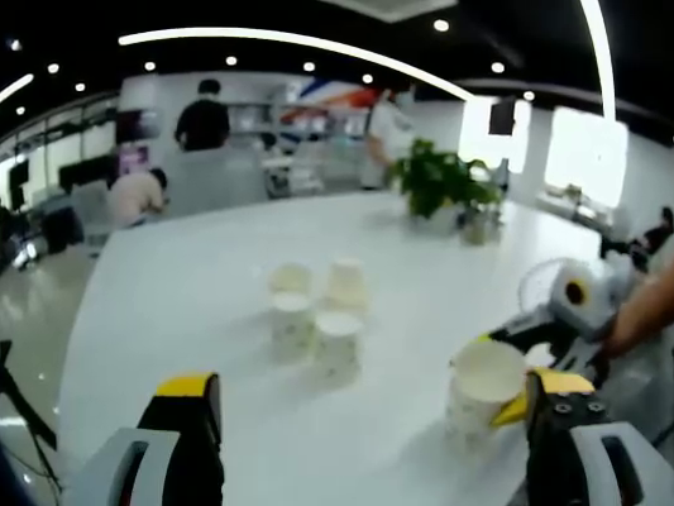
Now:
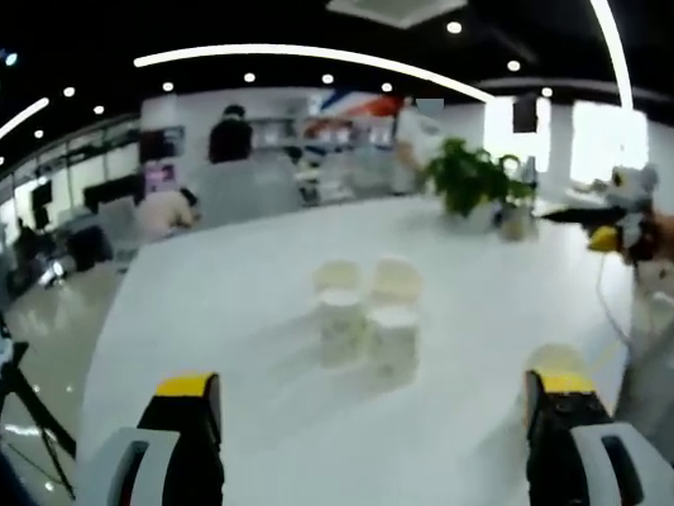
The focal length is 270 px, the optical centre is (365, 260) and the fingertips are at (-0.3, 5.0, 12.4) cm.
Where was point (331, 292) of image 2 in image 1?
[284, 296]
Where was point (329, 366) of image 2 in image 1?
[279, 365]
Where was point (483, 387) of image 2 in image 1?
[420, 393]
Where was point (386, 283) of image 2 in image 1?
[336, 289]
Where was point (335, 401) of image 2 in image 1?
[284, 400]
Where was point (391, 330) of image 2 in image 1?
[332, 337]
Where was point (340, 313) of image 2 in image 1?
[288, 317]
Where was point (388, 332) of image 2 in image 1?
[330, 338]
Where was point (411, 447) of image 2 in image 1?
[348, 446]
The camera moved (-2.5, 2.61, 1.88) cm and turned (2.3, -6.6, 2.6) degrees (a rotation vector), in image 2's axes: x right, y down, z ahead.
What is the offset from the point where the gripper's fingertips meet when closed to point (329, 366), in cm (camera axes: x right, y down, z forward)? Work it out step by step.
Match in image 1: (279, 365)
Lens distortion: too large to triangulate
Estimated depth: about 32.2 cm
Right of the camera: about -4.6 cm
Down from the camera: about 13.3 cm
From the fingertips = (right, down, depth) - fingertips = (-4.6, 13.3, 32.2) - (-0.3, 5.0, 12.4) = (-4.3, 8.3, 19.8) cm
Between the fingers? no
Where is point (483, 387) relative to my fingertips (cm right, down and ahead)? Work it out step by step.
Match in image 1: (420, 393)
Lens distortion: too large to triangulate
Estimated depth: about 27.6 cm
Right of the camera: about 14.2 cm
Down from the camera: about 15.2 cm
From the fingertips = (right, down, depth) - fingertips = (14.2, 15.2, 27.6) - (-0.3, 5.0, 12.4) = (14.5, 10.2, 15.2) cm
Between the fingers? no
